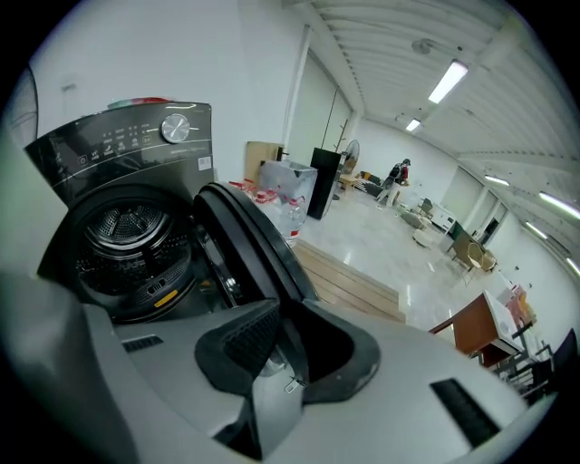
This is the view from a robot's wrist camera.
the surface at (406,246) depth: 209 centimeters.
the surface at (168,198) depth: 26 centimeters.
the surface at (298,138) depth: 199 centimeters.
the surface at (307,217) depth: 211 centimeters.
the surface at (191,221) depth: 34 centimeters.
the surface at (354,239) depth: 190 centimeters.
